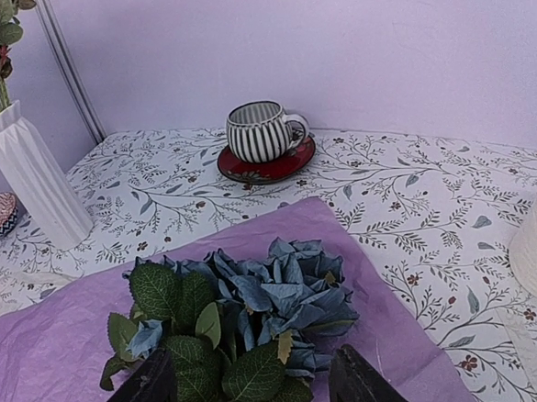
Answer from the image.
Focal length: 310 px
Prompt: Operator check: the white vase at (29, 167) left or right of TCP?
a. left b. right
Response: a

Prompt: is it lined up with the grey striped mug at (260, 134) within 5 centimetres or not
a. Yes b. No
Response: a

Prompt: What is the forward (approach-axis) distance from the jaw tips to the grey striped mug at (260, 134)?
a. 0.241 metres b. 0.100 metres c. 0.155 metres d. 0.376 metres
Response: d

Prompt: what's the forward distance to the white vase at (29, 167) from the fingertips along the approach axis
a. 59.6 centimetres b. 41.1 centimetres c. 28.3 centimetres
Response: c

